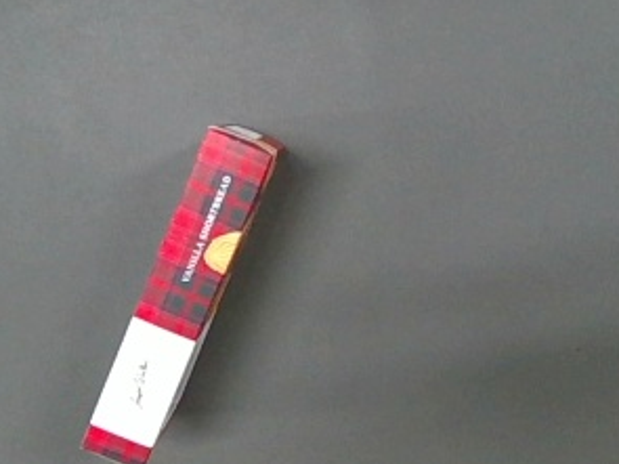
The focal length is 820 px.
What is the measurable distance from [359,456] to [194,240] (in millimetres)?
218

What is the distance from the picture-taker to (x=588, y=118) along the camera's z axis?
1.804 feet

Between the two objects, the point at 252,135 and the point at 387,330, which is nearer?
the point at 252,135

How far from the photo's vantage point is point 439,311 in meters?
0.57

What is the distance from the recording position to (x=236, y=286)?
1.913 ft

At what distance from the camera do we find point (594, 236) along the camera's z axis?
0.56 metres

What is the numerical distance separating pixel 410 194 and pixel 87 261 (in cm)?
23.0

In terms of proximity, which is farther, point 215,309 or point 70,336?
point 70,336

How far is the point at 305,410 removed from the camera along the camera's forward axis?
0.58 m

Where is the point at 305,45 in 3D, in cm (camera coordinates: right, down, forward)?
(-0.3, -12.5, 54.7)

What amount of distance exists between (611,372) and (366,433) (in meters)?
0.18

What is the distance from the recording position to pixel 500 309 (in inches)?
22.48

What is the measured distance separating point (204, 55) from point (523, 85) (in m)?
0.21

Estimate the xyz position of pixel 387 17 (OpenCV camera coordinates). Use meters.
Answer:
(0.052, -0.142, 0.543)

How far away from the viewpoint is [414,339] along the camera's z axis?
57.5 centimetres

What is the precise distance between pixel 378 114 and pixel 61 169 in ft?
0.72

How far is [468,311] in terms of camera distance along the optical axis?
57.2 cm

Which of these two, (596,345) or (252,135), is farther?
(596,345)

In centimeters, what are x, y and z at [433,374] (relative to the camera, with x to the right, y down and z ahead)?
(8.8, 10.2, 57.9)

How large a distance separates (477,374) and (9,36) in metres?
0.40

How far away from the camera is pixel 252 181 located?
480 mm
